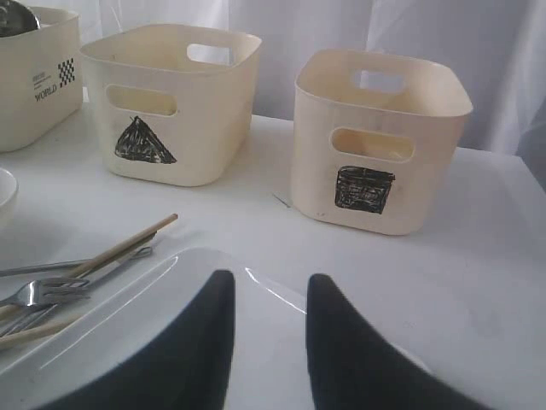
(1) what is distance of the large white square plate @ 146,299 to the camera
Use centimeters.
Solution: About 33.4 cm.
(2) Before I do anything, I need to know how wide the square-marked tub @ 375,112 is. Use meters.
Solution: Just about 0.146 m.
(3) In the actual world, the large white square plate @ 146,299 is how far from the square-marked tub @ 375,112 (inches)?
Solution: Roughly 9.4 in.
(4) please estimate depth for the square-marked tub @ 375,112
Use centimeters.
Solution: Approximately 34.9 cm.
